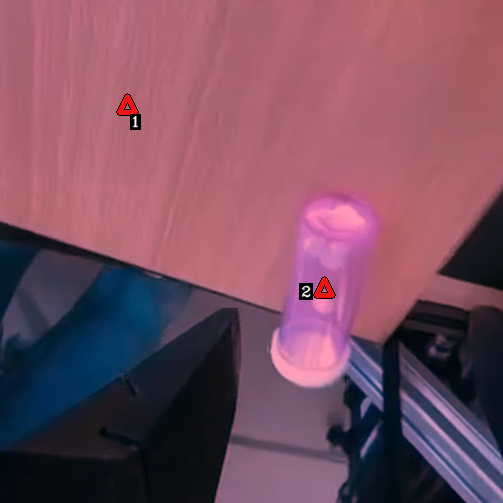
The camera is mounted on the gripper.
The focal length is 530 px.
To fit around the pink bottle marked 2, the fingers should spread 2.3cm.
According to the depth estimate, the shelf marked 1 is 14.7cm from the camera.
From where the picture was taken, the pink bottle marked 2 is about 17.2cm away.
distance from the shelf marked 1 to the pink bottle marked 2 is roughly 8.0cm
